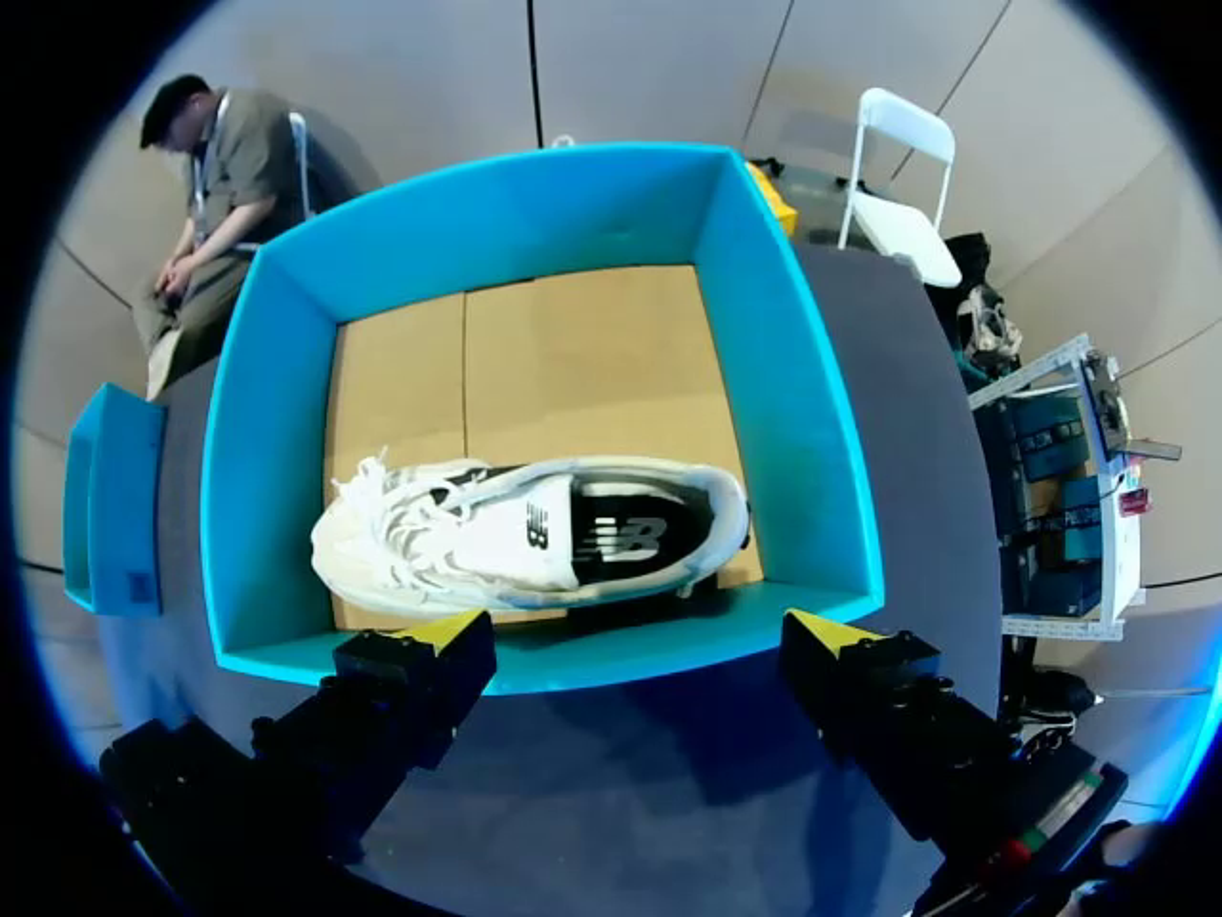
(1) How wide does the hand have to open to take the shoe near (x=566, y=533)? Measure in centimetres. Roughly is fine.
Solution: approximately 7 cm
